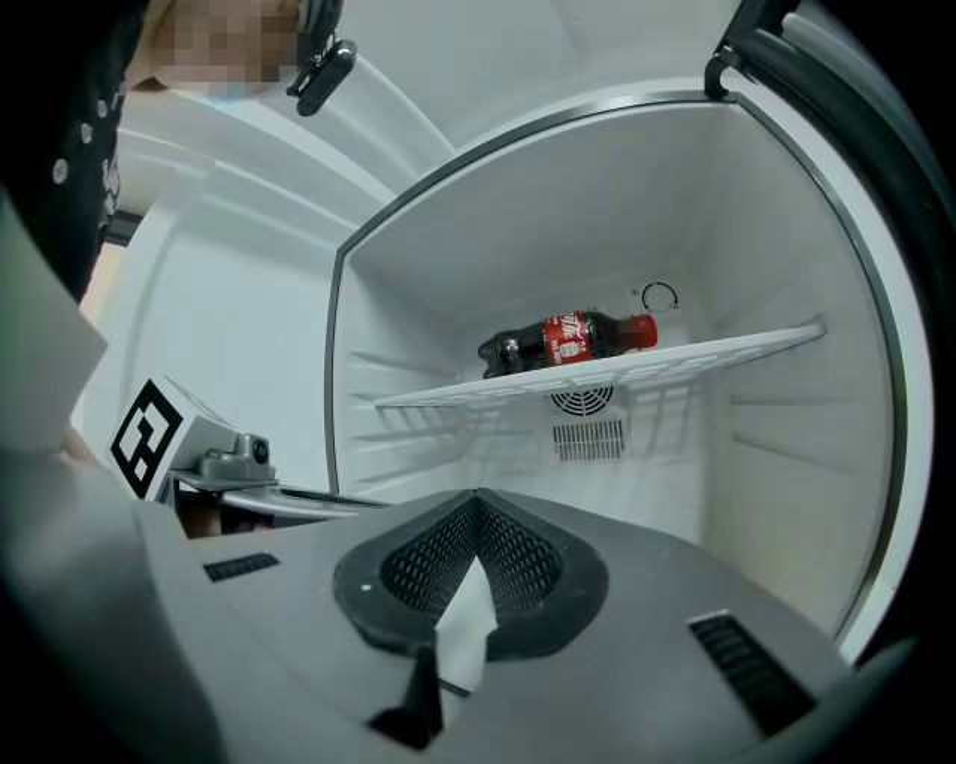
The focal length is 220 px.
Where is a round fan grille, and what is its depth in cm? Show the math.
Pixel: (578, 405)
Edges: (557, 406), (609, 400)
Size in the image = sqrt((609 - 557)**2 + (406 - 400)**2) = 52 px
Actual size ~ 6.4 cm
Depth = focal length * actual size / size in the image = 220 * 6.4 / 52 = 27.1 cm
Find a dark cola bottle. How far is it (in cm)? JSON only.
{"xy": [572, 337], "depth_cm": 17.0}
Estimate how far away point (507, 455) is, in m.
0.32
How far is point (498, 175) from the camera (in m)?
0.13
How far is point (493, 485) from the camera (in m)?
0.32
